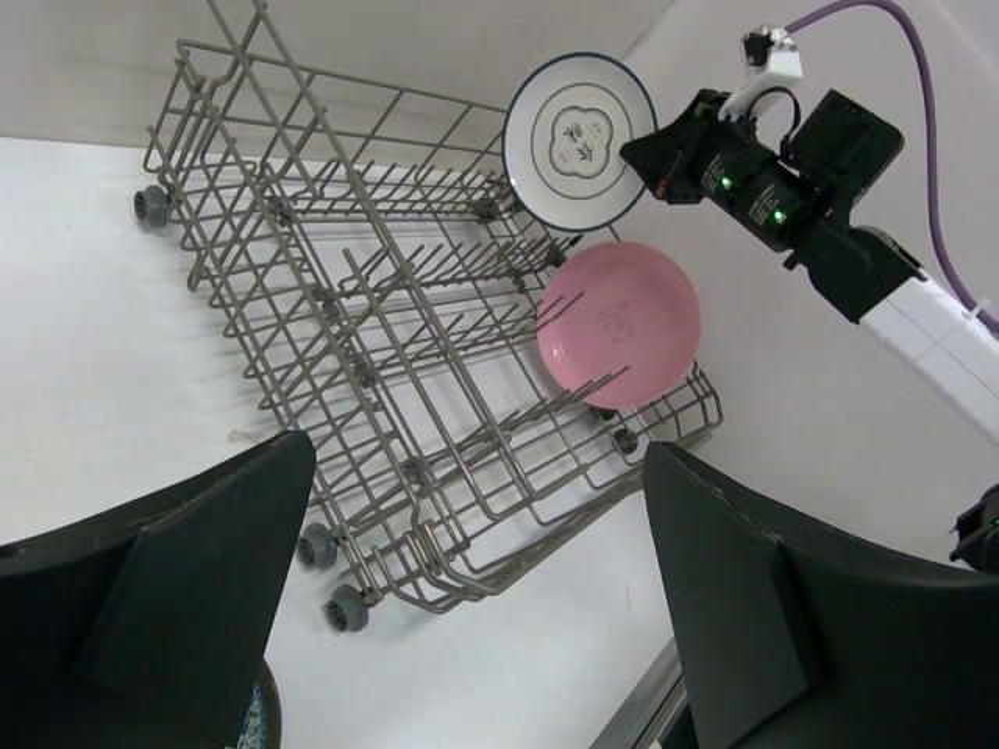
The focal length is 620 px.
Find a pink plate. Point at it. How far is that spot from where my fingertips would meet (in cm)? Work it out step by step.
Where the fingertips would meet: pixel (474, 448), depth: about 14.9 cm
Pink plate: pixel (618, 308), depth: about 74.5 cm
Ahead = object depth - fingertip depth = 74.5 - 14.9 = 59.6 cm
Right of the fingertips: about 15.1 cm
Down from the fingertips: about -10.4 cm
Distance = sqrt(ahead^2 + right^2 + down^2) = sqrt(59.6^2 + 15.1^2 + (-10.4)^2) = 62.4 cm
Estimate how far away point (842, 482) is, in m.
0.81
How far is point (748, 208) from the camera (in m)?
0.51
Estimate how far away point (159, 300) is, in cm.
51.2
